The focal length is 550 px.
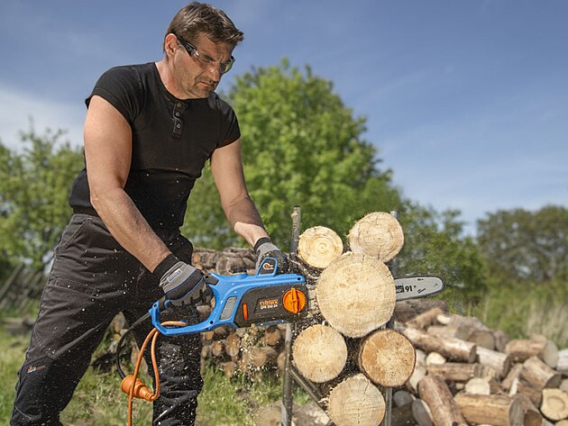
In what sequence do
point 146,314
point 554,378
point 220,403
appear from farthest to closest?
point 554,378 → point 220,403 → point 146,314

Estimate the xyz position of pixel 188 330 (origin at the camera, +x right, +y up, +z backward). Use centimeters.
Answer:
(-41, -50, -235)

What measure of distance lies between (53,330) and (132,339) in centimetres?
219

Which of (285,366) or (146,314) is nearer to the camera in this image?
(146,314)

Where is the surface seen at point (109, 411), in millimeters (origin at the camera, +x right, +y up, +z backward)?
(-1300, -1478, -4074)

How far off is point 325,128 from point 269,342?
480 inches

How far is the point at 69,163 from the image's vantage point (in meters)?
16.1

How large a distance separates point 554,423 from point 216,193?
745 cm

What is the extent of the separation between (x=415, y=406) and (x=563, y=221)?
23.7 m

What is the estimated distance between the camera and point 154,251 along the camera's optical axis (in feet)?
7.45

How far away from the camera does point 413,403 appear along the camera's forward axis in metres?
4.28

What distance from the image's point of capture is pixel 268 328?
408 cm

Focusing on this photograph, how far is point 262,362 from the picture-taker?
394 cm

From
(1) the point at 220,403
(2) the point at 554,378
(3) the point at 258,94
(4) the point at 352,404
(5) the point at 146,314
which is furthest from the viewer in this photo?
(3) the point at 258,94

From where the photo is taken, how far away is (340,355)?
115 inches

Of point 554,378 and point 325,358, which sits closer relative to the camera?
point 325,358

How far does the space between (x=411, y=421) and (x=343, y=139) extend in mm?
13874

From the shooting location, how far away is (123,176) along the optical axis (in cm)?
239

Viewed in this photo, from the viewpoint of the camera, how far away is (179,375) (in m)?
2.61

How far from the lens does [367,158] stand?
1800cm

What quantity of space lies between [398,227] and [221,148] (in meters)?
1.09

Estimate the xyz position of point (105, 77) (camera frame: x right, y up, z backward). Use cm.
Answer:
(-80, 61, -247)

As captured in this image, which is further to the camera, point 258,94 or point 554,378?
point 258,94
